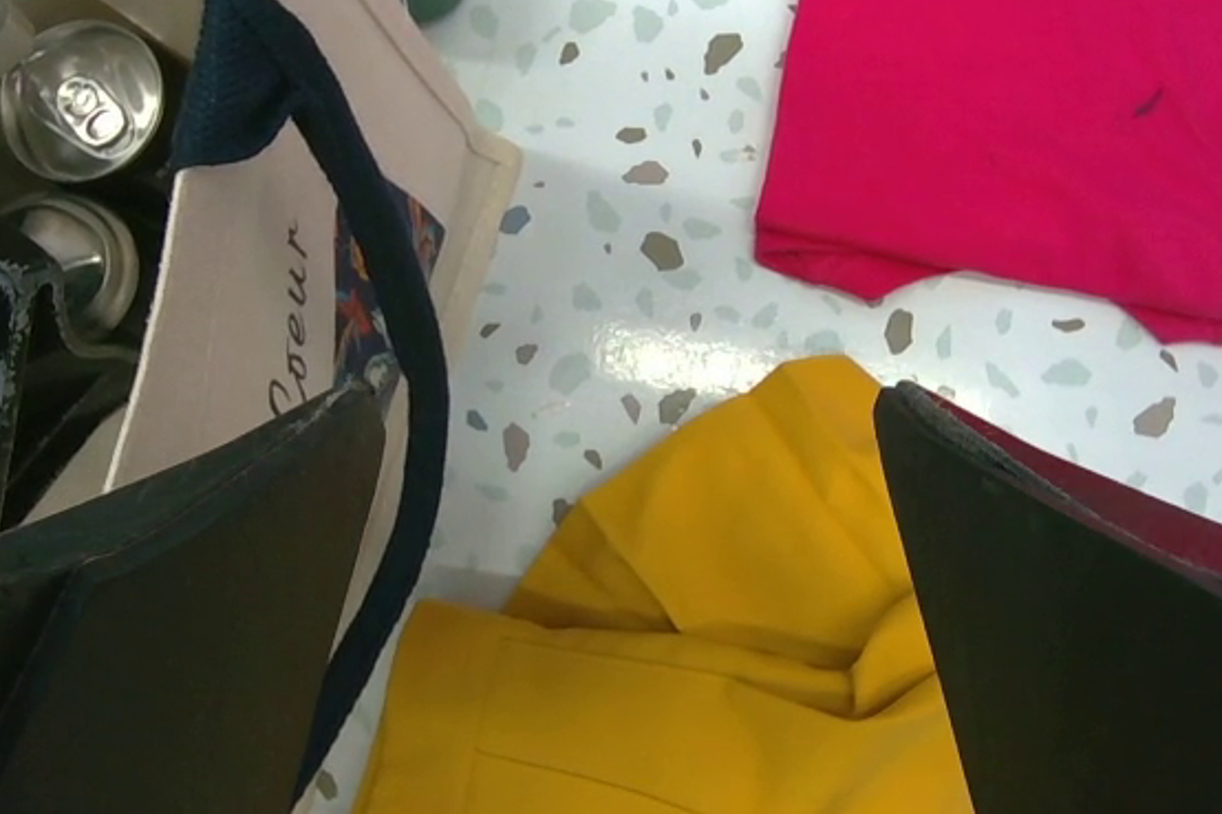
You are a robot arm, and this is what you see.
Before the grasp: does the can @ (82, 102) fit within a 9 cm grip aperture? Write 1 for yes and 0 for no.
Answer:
1
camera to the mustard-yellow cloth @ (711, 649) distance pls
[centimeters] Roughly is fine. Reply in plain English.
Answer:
Relative to the camera, the mustard-yellow cloth @ (711, 649) sits at a depth of 33 cm.
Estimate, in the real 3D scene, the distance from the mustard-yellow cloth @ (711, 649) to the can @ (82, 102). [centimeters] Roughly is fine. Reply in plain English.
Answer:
distance from the mustard-yellow cloth @ (711, 649) to the can @ (82, 102) is roughly 29 cm
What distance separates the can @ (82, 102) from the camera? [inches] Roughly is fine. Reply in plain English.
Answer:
In this image, the depth of the can @ (82, 102) is roughly 11 in.
